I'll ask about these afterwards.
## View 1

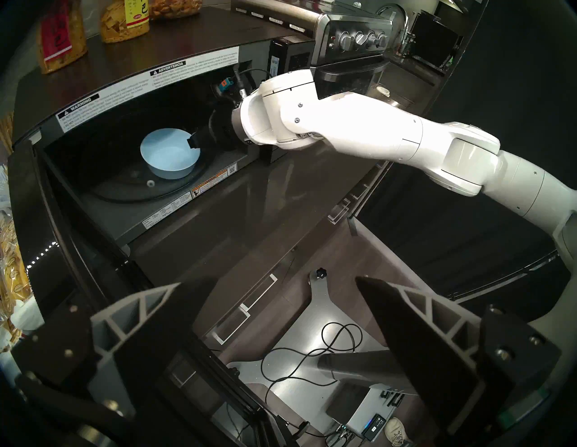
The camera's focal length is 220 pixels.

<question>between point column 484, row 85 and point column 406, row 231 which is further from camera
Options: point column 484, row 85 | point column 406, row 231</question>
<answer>point column 406, row 231</answer>
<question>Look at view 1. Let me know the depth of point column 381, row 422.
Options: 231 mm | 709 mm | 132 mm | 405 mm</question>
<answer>709 mm</answer>
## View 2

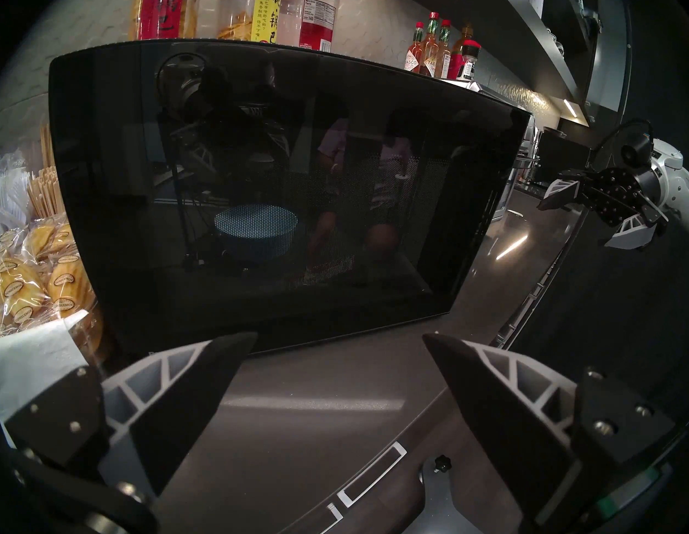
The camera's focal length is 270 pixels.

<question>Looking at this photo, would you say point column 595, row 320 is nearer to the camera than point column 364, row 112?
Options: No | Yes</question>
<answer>No</answer>
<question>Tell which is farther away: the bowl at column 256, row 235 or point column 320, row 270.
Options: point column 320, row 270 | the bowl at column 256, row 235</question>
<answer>point column 320, row 270</answer>
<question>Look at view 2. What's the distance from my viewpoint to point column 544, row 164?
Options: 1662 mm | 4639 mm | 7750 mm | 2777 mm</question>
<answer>1662 mm</answer>
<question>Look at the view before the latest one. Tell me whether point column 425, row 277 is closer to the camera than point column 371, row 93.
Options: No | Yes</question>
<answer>No</answer>
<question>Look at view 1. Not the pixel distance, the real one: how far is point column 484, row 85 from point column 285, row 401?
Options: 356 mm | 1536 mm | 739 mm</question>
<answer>1536 mm</answer>
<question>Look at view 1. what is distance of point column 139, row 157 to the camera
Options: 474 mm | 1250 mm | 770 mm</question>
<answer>474 mm</answer>
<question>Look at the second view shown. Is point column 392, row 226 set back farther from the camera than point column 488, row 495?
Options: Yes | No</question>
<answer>No</answer>
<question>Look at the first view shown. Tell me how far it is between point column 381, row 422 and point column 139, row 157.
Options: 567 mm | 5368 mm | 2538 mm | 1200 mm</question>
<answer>1200 mm</answer>
